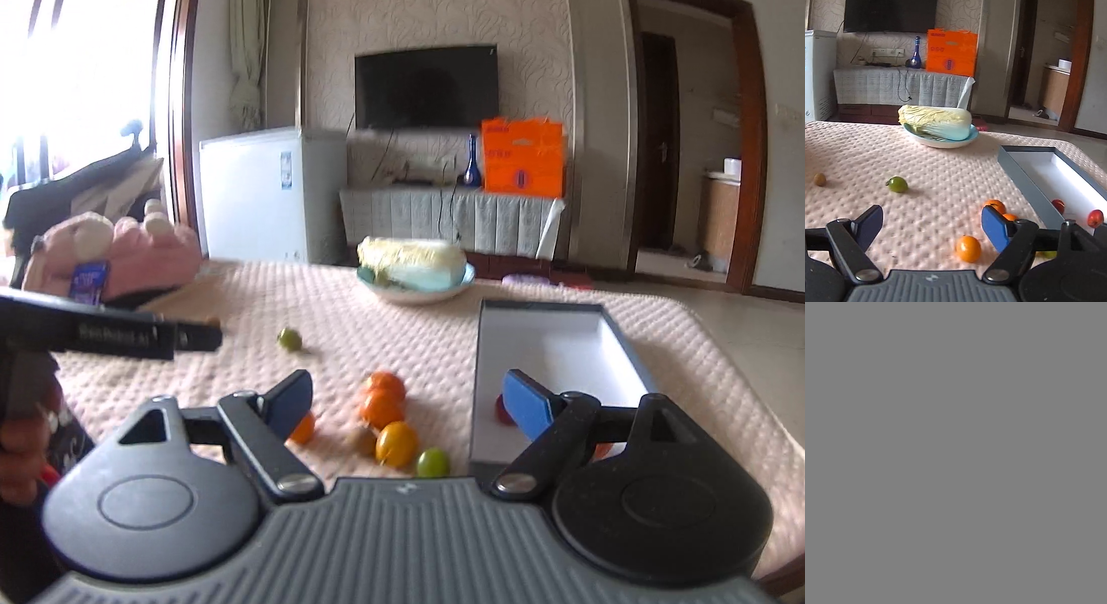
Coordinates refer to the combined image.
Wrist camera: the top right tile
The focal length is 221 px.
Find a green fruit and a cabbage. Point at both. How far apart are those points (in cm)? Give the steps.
Green fruit: pixel (898, 184), depth ≈ 36.5 cm
Cabbage: pixel (937, 121), depth ≈ 55.2 cm
Gap in the image plane ≈ 15.3 cm
Depth gap = 55.2 - 36.5 = 18.7 cm
Total distance = √(gap in the image plane² + depth gap²) = √(15.3² + 18.7²) = 24.2 cm
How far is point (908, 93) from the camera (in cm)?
180.5
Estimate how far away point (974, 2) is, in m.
1.779
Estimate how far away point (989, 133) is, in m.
0.684
